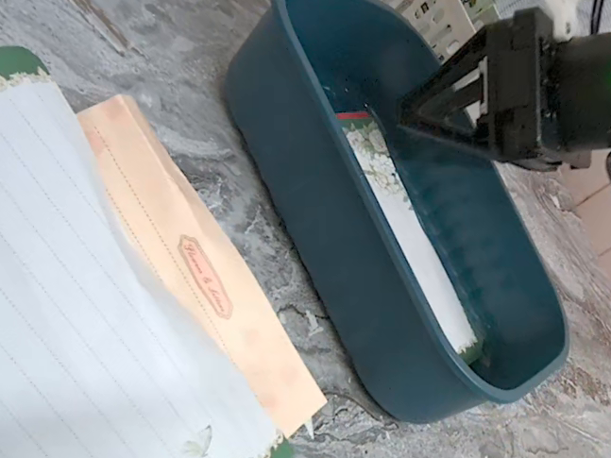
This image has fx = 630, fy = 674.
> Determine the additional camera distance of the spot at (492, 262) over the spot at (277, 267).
Around 7.6 cm
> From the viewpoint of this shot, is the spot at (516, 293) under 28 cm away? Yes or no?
No
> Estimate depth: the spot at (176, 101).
Around 35.1 cm
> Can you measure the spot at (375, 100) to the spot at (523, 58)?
Around 15.7 cm
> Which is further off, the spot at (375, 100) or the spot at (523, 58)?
The spot at (375, 100)
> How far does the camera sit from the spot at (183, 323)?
Around 25.3 cm
